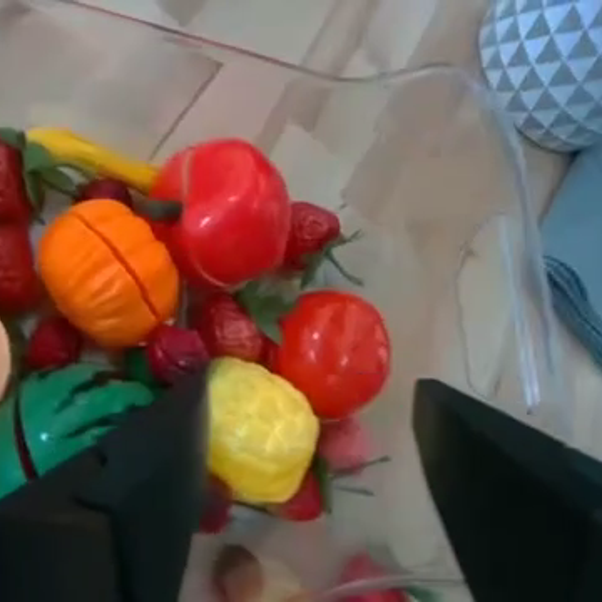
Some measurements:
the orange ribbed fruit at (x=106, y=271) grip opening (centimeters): 4.0
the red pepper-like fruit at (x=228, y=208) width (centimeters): 4.8
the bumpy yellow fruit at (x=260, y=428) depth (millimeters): 189
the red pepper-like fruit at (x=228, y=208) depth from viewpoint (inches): 7.6
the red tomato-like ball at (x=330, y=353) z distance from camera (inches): 8.4
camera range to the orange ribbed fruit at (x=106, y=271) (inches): 6.7
